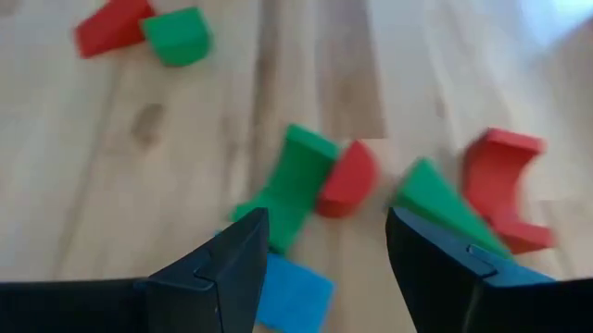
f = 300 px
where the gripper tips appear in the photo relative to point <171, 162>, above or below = below
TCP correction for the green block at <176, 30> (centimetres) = left: 9.4, then up: 7.1
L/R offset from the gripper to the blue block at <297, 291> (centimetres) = left: 1.3
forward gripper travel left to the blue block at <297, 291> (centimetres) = 2.3
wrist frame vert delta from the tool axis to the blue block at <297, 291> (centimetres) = down: 5.5
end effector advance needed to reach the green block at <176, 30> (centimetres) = 12.2
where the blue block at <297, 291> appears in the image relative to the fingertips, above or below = below
